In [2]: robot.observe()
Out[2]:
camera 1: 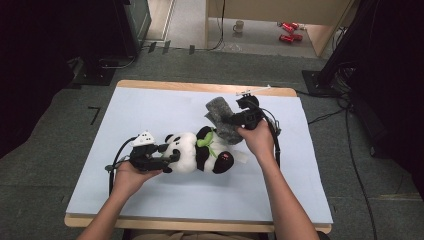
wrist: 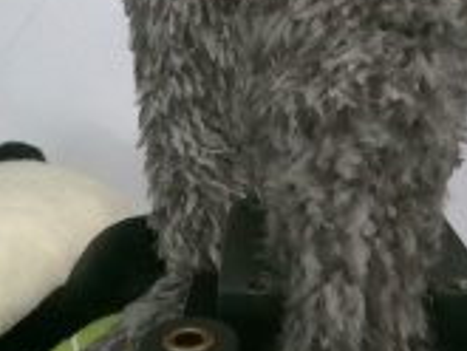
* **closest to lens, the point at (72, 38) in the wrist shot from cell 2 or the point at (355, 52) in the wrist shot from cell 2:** The point at (355, 52) in the wrist shot from cell 2
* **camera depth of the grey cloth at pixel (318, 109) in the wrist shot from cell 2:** 78 mm
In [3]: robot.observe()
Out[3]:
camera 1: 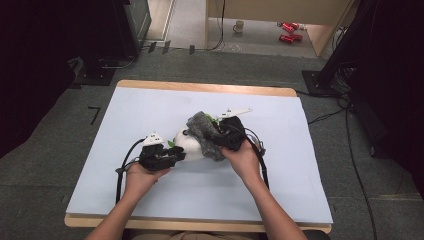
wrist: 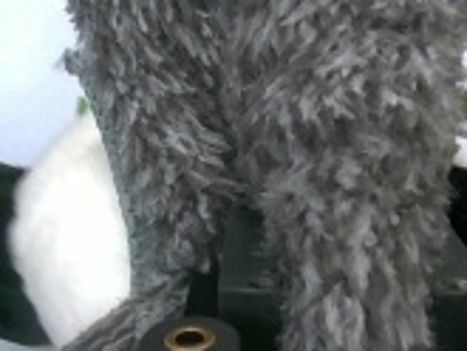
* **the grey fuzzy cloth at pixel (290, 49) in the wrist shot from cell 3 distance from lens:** 83 mm
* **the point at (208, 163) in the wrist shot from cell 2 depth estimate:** 105 mm
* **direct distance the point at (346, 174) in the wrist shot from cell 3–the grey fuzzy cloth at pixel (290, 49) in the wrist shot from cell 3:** 20 mm
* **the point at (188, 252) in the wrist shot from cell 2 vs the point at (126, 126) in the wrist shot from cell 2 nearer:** The point at (188, 252) in the wrist shot from cell 2
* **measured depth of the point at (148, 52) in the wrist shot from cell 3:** 102 mm
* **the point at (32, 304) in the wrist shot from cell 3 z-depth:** 162 mm
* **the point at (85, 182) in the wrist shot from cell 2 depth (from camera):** 226 mm
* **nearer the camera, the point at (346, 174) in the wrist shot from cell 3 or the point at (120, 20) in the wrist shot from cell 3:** The point at (346, 174) in the wrist shot from cell 3
